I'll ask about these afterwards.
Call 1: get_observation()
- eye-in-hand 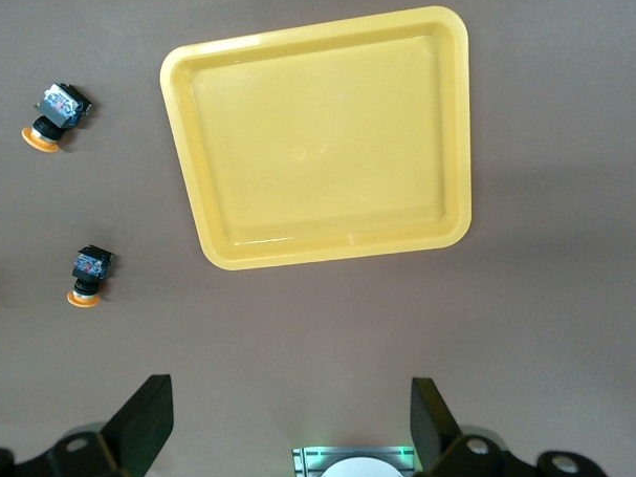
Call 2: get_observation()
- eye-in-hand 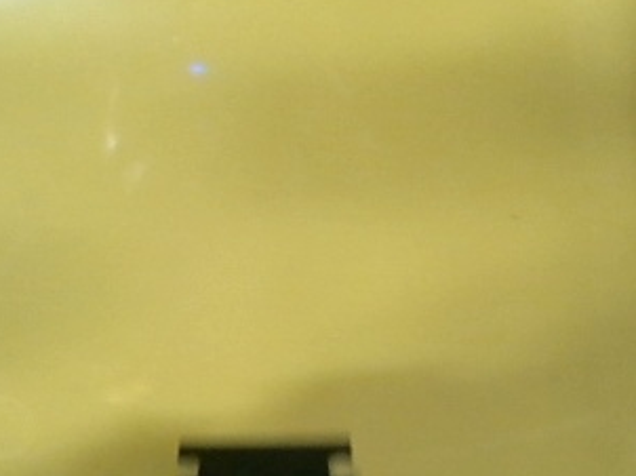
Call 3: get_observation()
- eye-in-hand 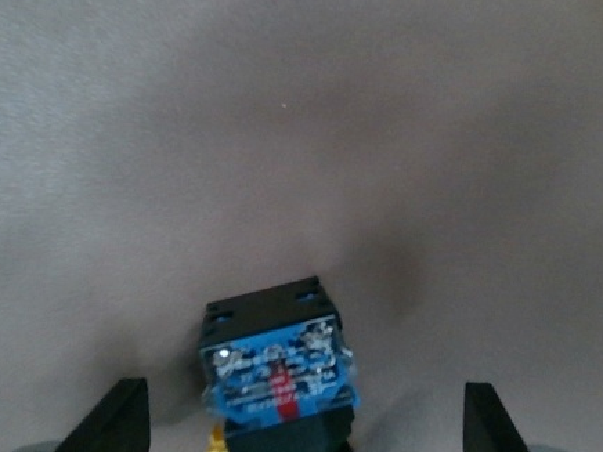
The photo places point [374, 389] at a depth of 16.6 centimetres.
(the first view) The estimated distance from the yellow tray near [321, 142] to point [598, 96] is 31.9 centimetres.
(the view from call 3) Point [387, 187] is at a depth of 15.1 centimetres.
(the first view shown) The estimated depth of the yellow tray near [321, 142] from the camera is 48.6 centimetres.
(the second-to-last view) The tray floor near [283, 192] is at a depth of 18.2 centimetres.
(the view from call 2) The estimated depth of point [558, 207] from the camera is 19.0 centimetres.
